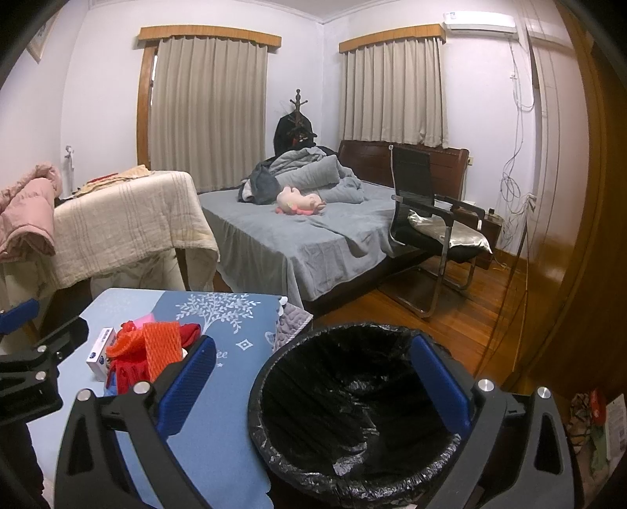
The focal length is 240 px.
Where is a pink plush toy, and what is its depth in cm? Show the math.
Position in the image: (290, 200)
Opposite edges: (276, 199), (325, 203)
Span in pixels = √((325 - 276)² + (203 - 199)²) = 49 px
Physical span ≈ 30.2 cm
Depth = focal length × physical span / span in pixels = 240 × 30.2 / 49 = 147.9 cm
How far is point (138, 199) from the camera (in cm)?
63.7
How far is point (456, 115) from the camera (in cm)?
185.1
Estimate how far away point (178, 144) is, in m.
2.125
